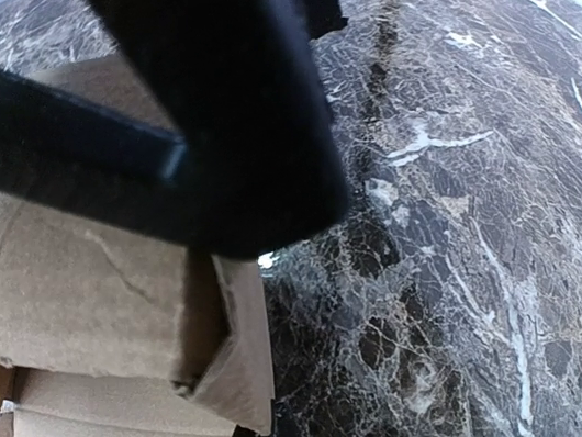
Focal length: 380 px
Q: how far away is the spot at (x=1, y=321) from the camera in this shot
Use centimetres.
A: 5.1 cm.
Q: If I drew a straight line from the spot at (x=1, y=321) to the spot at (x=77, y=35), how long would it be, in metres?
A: That's roughly 0.309 m.
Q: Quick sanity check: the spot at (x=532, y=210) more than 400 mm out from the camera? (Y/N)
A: N
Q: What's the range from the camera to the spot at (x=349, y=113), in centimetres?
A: It's 19.8 cm away.
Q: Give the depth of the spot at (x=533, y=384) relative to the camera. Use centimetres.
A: About 12.3 cm.
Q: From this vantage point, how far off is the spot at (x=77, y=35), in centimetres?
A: Maybe 26.5 cm.
